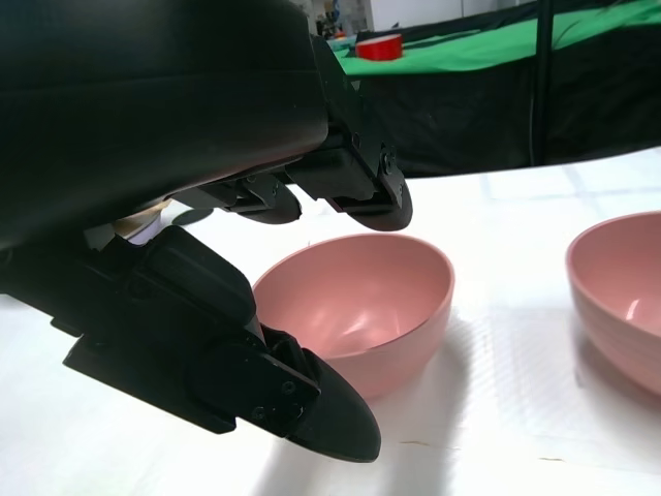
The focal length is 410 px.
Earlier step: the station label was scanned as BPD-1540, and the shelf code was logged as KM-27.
How far back from the lens is the surface at [572, 379]?
21.6 centimeters
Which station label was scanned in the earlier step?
The station label scanned was BPD-1540.
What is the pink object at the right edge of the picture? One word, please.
Bowl
What's the camera's distance to the red tape roll near [379, 47]?
81.5 centimeters
What's the z-distance of the surface at [525, 23] from the camera?
76.6 centimeters
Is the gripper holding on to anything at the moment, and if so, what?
Nothing that can be seen
The surface at [523, 340] is further than the surface at [188, 53] by how much?
18.5 centimeters
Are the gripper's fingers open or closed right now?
The gripper is open, with a gap between its fingers.
